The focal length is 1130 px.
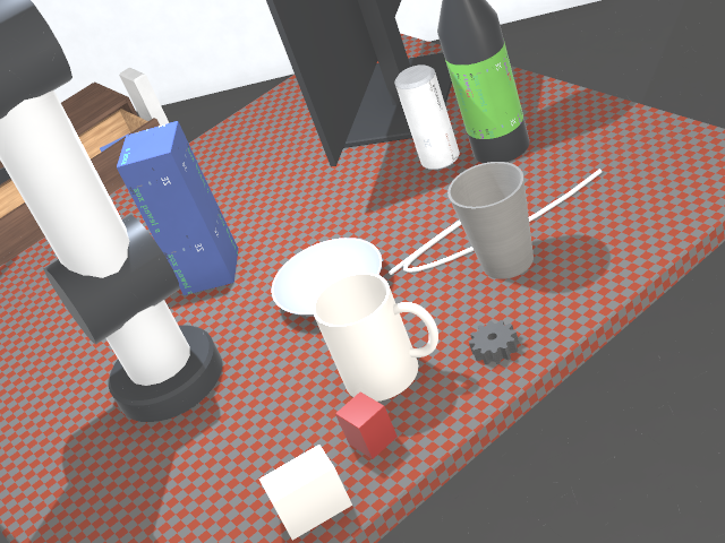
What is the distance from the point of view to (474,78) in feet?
4.541

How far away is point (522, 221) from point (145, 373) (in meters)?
0.452

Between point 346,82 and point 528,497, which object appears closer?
point 346,82

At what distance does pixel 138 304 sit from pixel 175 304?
0.239 m

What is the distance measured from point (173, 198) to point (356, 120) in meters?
0.384

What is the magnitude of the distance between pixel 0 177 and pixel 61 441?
407 millimetres

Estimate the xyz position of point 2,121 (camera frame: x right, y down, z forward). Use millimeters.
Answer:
(-333, -139, 1041)

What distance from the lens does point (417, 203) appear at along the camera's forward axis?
1.448 meters

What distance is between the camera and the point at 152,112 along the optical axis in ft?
8.164

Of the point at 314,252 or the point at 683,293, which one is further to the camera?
the point at 683,293

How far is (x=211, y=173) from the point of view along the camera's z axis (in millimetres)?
1671

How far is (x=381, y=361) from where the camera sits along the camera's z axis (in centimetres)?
115.4

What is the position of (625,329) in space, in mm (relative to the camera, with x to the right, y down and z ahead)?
(553, 122, 2363)

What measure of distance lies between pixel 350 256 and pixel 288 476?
1.287 ft

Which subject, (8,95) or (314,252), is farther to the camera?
(314,252)

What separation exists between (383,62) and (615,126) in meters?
0.350

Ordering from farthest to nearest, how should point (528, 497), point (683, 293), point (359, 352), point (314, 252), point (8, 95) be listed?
point (683, 293) → point (528, 497) → point (314, 252) → point (359, 352) → point (8, 95)

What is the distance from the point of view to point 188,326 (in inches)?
52.41

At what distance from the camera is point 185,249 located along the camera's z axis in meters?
1.400

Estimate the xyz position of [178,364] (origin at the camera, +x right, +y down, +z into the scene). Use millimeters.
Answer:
(-207, 105, 1268)

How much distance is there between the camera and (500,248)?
1243 mm

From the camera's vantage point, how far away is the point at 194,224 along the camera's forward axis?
1377 mm

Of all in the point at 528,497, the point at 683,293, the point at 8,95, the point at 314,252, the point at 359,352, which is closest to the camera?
the point at 8,95
